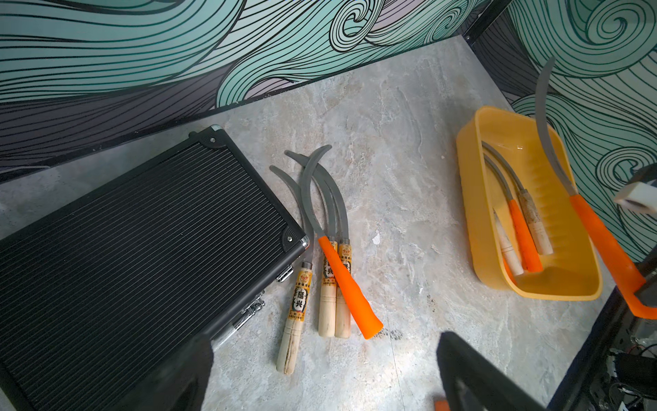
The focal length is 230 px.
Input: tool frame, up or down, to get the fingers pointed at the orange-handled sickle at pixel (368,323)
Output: down
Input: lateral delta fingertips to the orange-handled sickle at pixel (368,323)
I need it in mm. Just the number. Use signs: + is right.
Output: 60
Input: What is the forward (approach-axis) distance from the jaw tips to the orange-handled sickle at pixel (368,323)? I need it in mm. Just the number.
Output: 152
